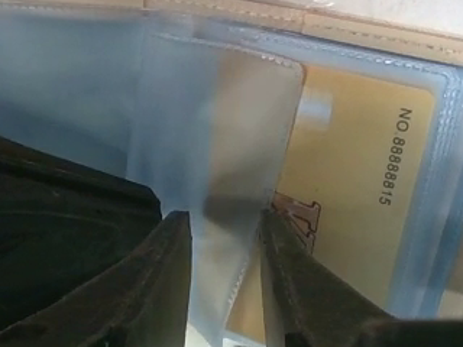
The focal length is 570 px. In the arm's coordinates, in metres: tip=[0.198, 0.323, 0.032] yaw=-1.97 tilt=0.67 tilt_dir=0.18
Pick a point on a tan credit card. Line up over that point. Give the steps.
Tan credit card: at (356, 146)
Going straight down, the gripper lands at: (238, 211)
Gap right in the picture ~ 0.031 m
Gap up in the picture ~ 0.022 m
Picture right, in the arm's axes = (cos(yaw), sin(yaw)) = (cos(-1.97), sin(-1.97)) = (-0.389, -0.921)
Picture up, in the arm's axes = (-sin(yaw), cos(yaw)) = (0.921, -0.389)
Move = gap right * picture right + gap up * picture up = 0.031 * (-0.389, -0.921) + 0.022 * (0.921, -0.389) = (0.008, -0.037) m
Target = tip + move = (0.198, 0.323) + (0.008, -0.037) = (0.206, 0.286) m
Distance to move = sqrt(0.008**2 + (-0.037)**2) = 0.038 m
Already lined up (within 0.02 m)? 0.038 >= 0.02, so no
